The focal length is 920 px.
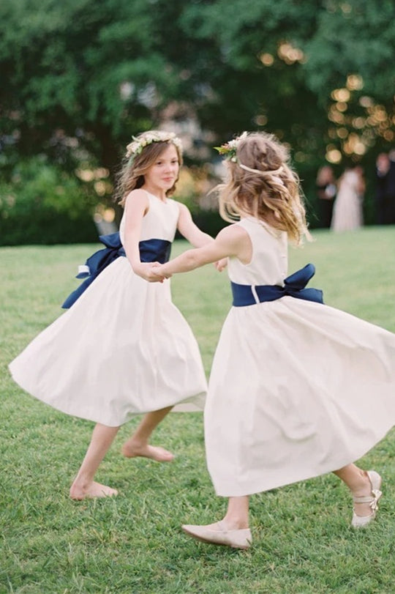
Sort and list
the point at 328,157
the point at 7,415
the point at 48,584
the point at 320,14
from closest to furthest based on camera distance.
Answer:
the point at 48,584 < the point at 7,415 < the point at 320,14 < the point at 328,157

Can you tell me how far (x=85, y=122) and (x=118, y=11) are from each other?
3.42 meters

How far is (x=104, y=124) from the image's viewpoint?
2422 centimetres

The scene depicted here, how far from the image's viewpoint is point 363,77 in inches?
805

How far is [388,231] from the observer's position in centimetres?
1748

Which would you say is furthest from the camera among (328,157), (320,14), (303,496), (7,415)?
(328,157)

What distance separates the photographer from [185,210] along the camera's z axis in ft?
15.4

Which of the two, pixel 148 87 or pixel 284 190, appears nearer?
pixel 284 190

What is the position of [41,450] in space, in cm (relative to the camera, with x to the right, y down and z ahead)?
(-85, 83, 500)

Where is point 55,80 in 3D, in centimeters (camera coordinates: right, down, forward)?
(-329, -501, 2128)

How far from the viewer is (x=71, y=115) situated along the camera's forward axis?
2283cm

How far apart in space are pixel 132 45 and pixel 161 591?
764 inches

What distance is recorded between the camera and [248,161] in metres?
3.83

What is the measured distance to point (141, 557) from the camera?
365 cm

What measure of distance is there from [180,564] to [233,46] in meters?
18.7

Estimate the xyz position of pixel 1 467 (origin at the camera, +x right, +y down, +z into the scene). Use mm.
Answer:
(-1001, 872, 4711)

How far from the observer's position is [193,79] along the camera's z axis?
75.2 feet

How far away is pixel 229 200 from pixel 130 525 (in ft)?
4.79

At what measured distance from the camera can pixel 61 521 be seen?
4016mm

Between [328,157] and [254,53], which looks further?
[328,157]

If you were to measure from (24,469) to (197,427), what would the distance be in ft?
4.27

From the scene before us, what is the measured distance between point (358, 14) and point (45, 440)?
1719cm

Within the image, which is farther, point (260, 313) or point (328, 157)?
point (328, 157)
